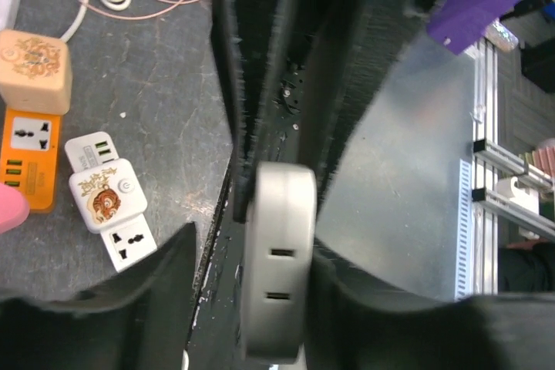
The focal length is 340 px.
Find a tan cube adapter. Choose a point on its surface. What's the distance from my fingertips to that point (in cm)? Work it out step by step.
Where the fingertips would meet: pixel (244, 227), depth: about 14.9 cm
Tan cube adapter: pixel (31, 69), depth: about 30.0 cm
Ahead = object depth - fingertip depth = 30.0 - 14.9 = 15.1 cm
Right of the fingertips: about -19.6 cm
Down from the fingertips: about -12.4 cm
Distance = sqrt(ahead^2 + right^2 + down^2) = sqrt(15.1^2 + (-19.6)^2 + (-12.4)^2) = 27.7 cm
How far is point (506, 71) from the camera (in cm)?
258.9
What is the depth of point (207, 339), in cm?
40.5
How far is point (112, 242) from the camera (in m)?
0.36
